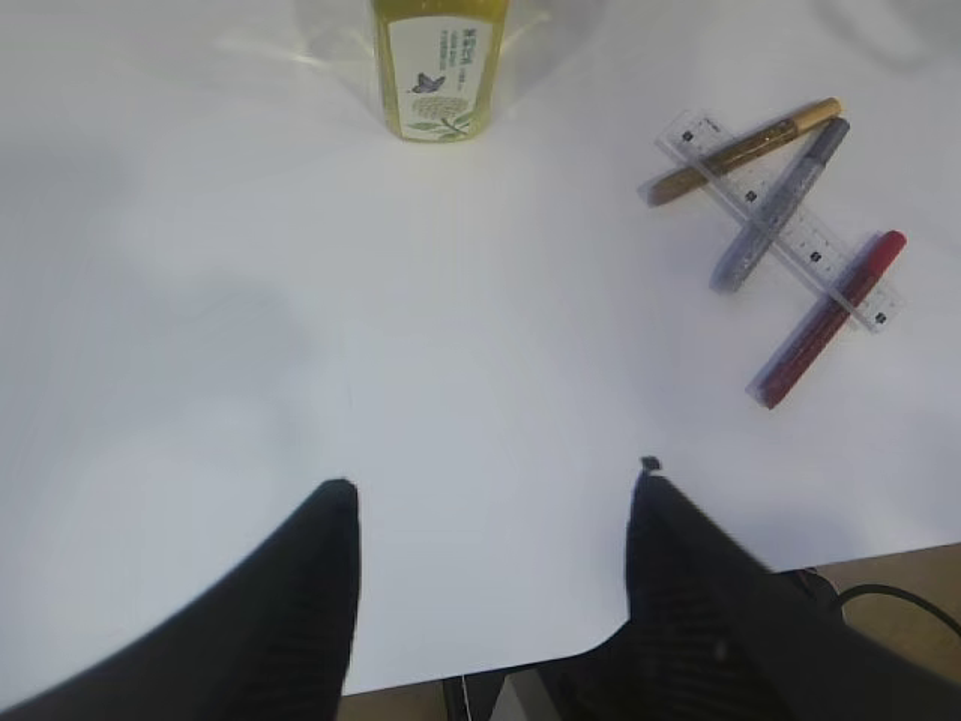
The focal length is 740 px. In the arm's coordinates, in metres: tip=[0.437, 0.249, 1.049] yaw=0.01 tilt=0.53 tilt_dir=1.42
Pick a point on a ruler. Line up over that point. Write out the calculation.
Ruler: pixel (816, 254)
Going straight down, the gripper lands at: (439, 475)
Offset right in the picture ≈ 0.220 m
Offset up in the picture ≈ 0.130 m
Picture right, in the arm's axes = (cos(yaw), sin(yaw)) = (cos(0.01), sin(0.01)) = (1.000, 0.010)
Picture up, in the arm's axes = (-sin(yaw), cos(yaw)) = (-0.010, 1.000)
Move = offset right · picture right + offset up · picture up = 0.220 · (1.000, 0.010) + 0.130 · (-0.010, 1.000) = (0.219, 0.132) m
New position = tip + move = (0.437, 0.249) + (0.219, 0.132) = (0.656, 0.381) m
Length of the move = √(0.219² + 0.132²) = 0.256 m
Lined up before moving (within 0.02 m)? 0.256 ≥ 0.02, so no
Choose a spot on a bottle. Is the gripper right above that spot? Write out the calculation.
Bottle: pixel (439, 45)
Going straight down, the gripper lands at: (439, 475)
Offset right in the picture ≈ -0.007 m
Offset up in the picture ≈ 0.188 m
Picture right, in the arm's axes = (cos(yaw), sin(yaw)) = (cos(0.01), sin(0.01)) = (1.000, 0.010)
Picture up, in the arm's axes = (-sin(yaw), cos(yaw)) = (-0.010, 1.000)
Move = offset right · picture right + offset up · picture up = -0.007 · (1.000, 0.010) + 0.188 · (-0.010, 1.000) = (-0.009, 0.188) m
New position = tip + move = (0.437, 0.249) + (-0.009, 0.188) = (0.428, 0.437) m
Length of the move = √((-0.009)² + 0.188²) = 0.188 m
Lined up (within 0.02 m)? 0.188 ≥ 0.02, so no
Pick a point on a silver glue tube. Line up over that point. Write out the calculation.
Silver glue tube: pixel (759, 236)
Going straight down, the gripper lands at: (439, 475)
Offset right in the picture ≈ 0.183 m
Offset up in the picture ≈ 0.138 m
Picture right, in the arm's axes = (cos(yaw), sin(yaw)) = (cos(0.01), sin(0.01)) = (1.000, 0.010)
Picture up, in the arm's axes = (-sin(yaw), cos(yaw)) = (-0.010, 1.000)
Move = offset right · picture right + offset up · picture up = 0.183 · (1.000, 0.010) + 0.138 · (-0.010, 1.000) = (0.182, 0.140) m
New position = tip + move = (0.437, 0.249) + (0.182, 0.140) = (0.619, 0.389) m
Length of the move = √(0.182² + 0.140²) = 0.230 m
Lined up before moving (within 0.02 m)? 0.230 ≥ 0.02, so no
